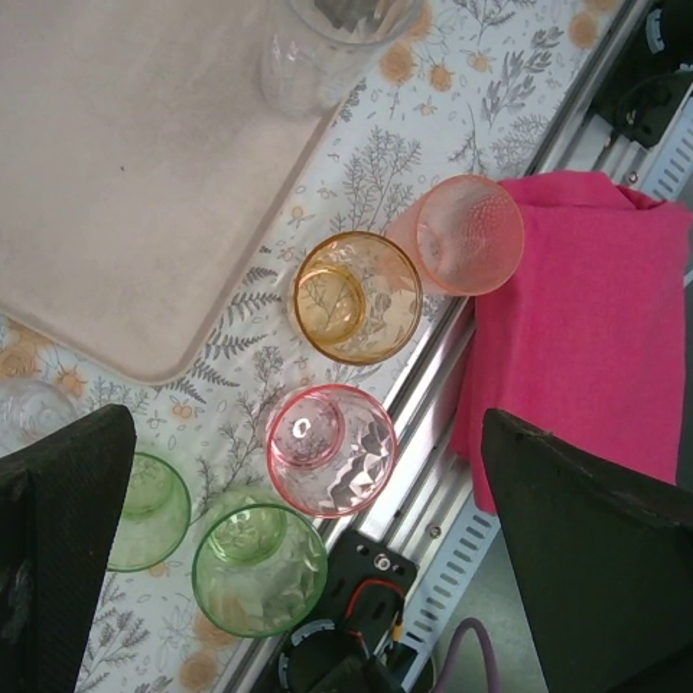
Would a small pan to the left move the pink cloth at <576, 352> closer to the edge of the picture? Yes
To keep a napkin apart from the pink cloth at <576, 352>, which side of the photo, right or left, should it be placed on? Left
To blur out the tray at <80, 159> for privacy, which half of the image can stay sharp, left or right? Right
